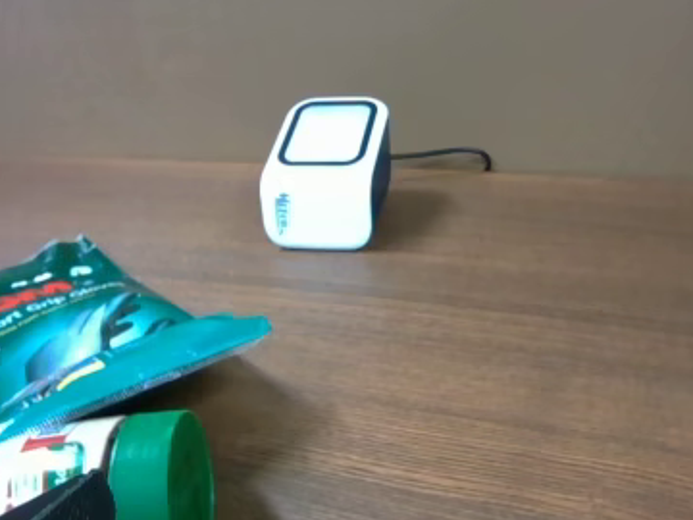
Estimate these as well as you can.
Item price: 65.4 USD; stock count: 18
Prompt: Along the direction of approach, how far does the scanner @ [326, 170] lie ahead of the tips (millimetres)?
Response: 394mm

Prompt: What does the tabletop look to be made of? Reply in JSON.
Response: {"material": "wood"}

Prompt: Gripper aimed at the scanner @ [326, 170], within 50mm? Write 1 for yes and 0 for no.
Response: 0

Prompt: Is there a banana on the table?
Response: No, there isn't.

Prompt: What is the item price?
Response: 65.4 USD

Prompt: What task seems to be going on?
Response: Possibly picking up or scanning items

